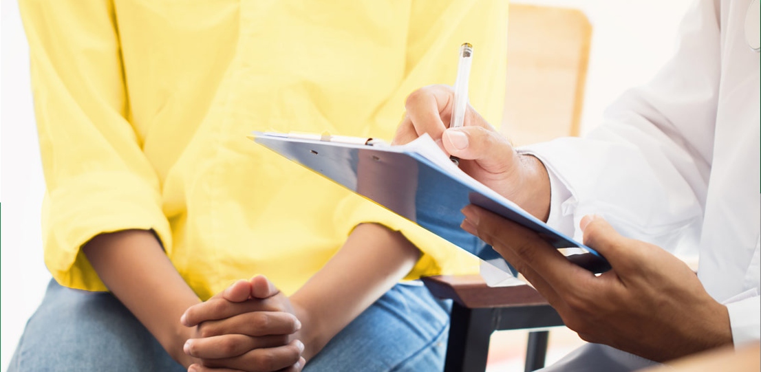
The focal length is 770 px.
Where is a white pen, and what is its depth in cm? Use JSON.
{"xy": [461, 90], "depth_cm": 71.7}
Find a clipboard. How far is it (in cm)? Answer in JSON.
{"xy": [416, 190], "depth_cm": 61.9}
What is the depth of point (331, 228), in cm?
98.4
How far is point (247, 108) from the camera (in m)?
0.947
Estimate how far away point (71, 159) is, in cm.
92.3
